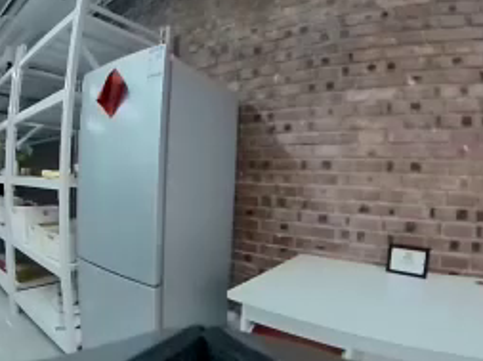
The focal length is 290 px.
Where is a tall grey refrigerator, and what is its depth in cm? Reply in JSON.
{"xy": [159, 127], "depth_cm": 95.2}
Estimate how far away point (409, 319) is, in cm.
61.2
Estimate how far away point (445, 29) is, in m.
0.900
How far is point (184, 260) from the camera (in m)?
1.111
